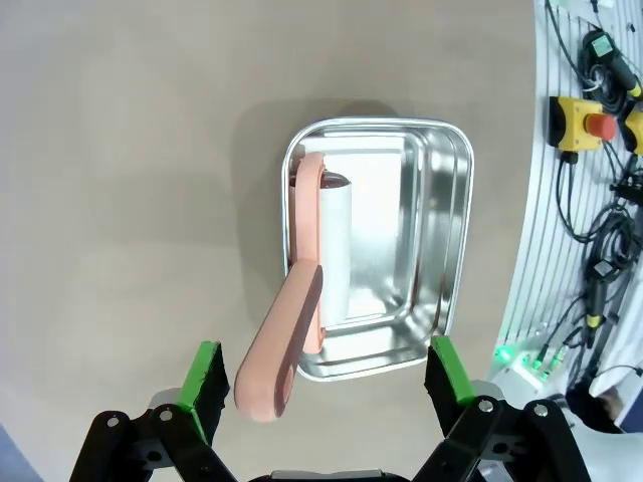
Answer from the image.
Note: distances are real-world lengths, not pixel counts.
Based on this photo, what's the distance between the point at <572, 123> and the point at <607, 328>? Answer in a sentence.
Taking depth into account, the point at <572, 123> and the point at <607, 328> are 58.8 cm apart.
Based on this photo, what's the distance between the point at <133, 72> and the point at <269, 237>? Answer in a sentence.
Taking depth into account, the point at <133, 72> and the point at <269, 237> are 15.4 cm apart.
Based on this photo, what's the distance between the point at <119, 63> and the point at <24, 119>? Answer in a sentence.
Taking depth into account, the point at <119, 63> and the point at <24, 119> are 8.4 cm apart.
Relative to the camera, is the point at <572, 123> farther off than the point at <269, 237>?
Yep
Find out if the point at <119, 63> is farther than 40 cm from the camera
Nope
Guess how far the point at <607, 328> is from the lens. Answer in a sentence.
The depth of the point at <607, 328> is 69.0 cm.
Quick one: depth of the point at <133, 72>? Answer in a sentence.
In this image, the depth of the point at <133, 72> is roughly 20.2 cm.
